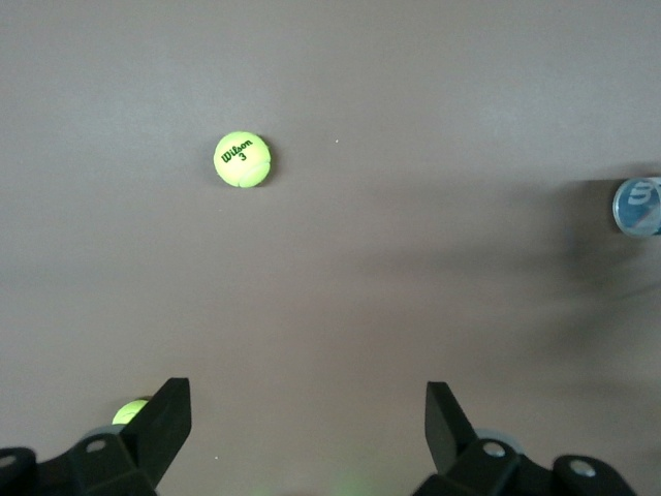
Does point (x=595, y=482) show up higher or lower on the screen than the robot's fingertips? lower
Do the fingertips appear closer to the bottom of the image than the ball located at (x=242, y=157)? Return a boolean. true
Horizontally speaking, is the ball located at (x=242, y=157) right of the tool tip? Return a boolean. false
